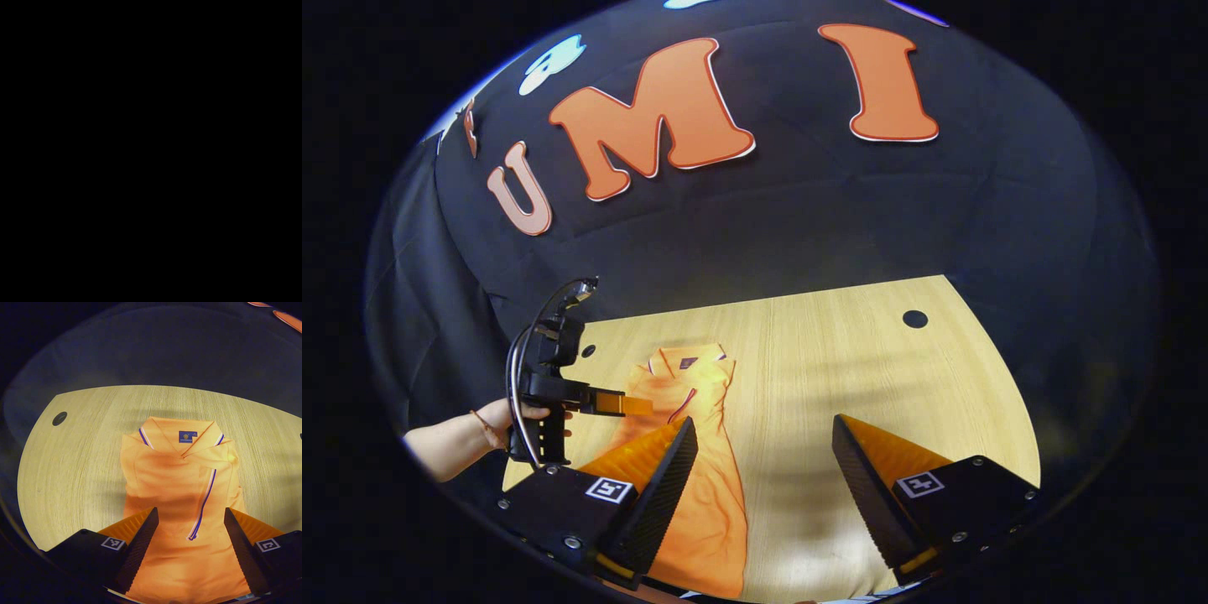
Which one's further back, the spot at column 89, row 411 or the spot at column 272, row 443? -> spot at column 89, row 411
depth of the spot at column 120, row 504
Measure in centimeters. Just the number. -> 22.4
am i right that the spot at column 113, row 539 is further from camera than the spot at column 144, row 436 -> no
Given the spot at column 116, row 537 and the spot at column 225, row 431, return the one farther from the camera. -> spot at column 225, row 431
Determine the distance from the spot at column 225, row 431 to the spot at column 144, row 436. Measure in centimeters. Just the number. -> 17.2
